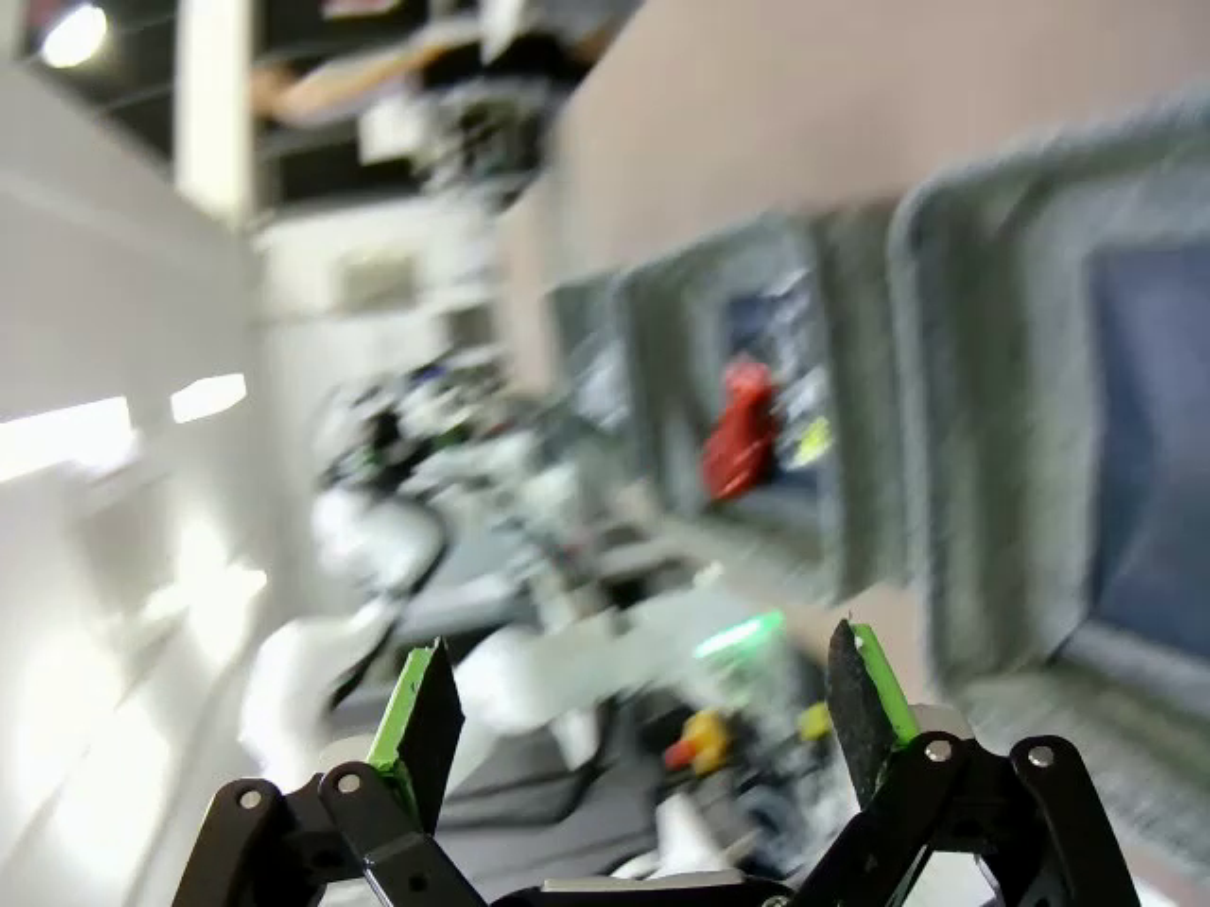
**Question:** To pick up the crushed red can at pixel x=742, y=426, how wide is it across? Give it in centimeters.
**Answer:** The crushed red can at pixel x=742, y=426: about 4.6 centimeters.

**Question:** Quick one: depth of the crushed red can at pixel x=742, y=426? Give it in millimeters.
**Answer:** Estimated at 505 millimeters.

